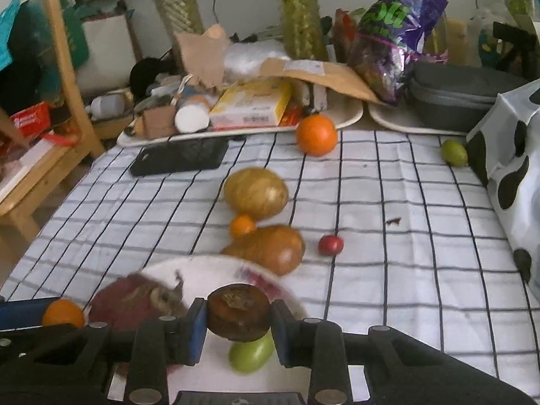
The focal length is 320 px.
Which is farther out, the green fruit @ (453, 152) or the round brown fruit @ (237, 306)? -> green fruit
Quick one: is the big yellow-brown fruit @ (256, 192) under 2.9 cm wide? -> No
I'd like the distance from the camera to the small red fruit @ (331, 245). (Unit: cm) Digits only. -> 26.0
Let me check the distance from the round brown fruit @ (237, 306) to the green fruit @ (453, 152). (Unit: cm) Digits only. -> 32.9
